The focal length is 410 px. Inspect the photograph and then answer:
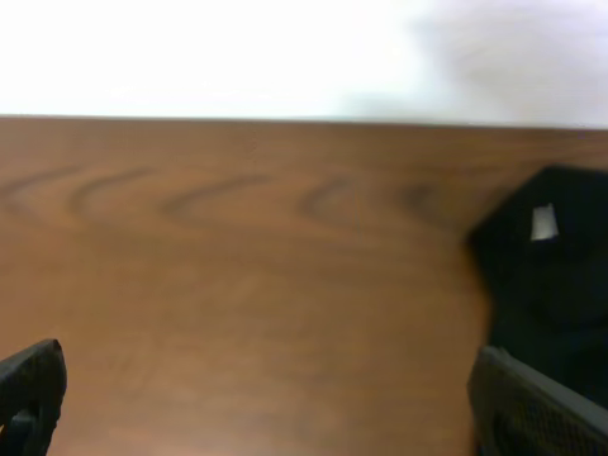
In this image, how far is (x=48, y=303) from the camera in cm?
36.9

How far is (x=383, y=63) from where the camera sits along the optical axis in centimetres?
33.2

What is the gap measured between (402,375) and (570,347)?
4.83 inches

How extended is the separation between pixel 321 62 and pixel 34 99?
320 millimetres

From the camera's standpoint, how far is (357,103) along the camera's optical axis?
380 mm

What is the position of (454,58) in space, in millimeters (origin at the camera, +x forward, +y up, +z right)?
(321, 128, 113)

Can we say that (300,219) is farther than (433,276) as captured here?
Yes

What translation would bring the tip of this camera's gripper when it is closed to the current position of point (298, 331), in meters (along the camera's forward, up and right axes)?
(0.248, -0.051, 0.003)

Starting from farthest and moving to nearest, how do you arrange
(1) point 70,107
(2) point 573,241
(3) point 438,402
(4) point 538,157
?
(1) point 70,107
(4) point 538,157
(2) point 573,241
(3) point 438,402

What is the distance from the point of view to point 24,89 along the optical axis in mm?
406

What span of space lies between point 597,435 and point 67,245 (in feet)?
1.404

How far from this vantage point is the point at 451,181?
378mm

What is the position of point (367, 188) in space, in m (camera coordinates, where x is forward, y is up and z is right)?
(0.383, 0.037, 0.058)

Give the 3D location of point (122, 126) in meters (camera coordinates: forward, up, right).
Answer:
(0.434, 0.112, -0.200)

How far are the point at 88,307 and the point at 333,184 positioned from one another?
0.255 metres

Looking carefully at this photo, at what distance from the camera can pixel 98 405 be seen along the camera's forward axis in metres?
0.332

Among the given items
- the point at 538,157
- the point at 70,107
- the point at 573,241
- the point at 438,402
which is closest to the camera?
the point at 438,402

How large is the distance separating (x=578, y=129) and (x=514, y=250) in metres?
0.133

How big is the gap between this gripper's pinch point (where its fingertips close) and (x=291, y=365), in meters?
0.251

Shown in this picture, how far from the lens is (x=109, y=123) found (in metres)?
0.437

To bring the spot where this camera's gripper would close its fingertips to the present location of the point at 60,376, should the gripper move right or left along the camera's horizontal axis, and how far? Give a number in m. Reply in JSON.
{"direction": "left", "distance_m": 0.046}

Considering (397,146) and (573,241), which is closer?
(573,241)

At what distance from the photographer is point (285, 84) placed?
0.364 meters

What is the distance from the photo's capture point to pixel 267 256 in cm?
36.8

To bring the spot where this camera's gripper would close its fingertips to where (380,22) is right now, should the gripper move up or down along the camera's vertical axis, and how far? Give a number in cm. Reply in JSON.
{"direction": "up", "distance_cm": 18.0}

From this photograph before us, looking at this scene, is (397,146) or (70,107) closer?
(397,146)
